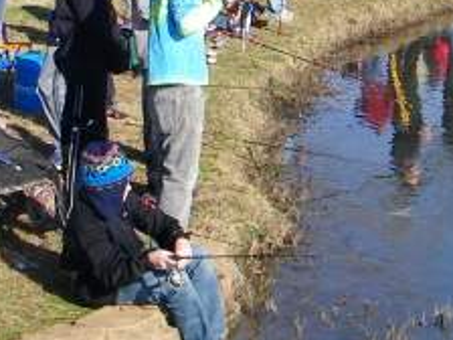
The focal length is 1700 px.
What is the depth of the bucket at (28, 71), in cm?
1112.5
